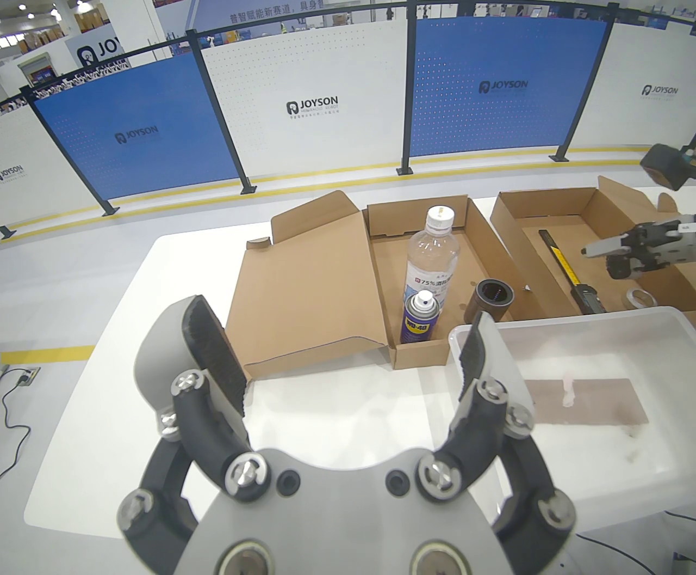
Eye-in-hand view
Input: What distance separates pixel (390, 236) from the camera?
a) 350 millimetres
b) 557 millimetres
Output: b
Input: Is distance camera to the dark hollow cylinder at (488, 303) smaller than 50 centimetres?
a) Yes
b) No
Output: a
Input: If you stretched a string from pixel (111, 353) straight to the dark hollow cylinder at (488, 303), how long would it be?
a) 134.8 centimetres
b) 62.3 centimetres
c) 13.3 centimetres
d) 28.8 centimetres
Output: b
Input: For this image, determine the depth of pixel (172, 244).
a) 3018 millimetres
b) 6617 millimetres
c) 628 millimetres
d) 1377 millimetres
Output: c
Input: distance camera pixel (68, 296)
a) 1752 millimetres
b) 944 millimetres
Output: a
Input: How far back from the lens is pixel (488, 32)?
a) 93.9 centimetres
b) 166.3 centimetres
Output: b
